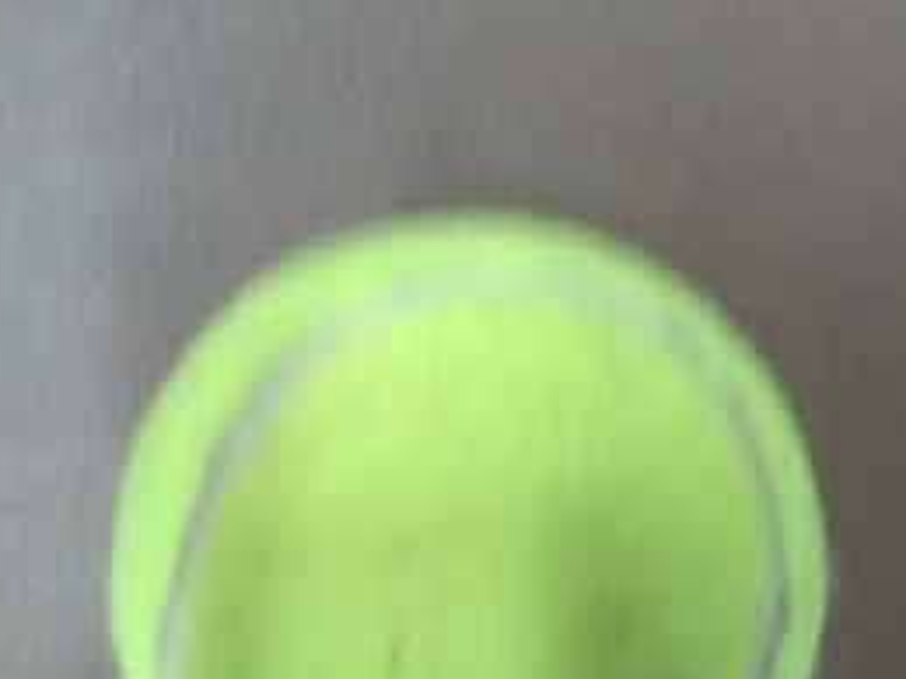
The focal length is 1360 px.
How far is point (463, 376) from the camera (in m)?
0.110
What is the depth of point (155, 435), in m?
0.124
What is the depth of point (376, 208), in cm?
13.6
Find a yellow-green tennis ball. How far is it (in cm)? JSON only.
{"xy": [470, 565], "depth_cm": 11.0}
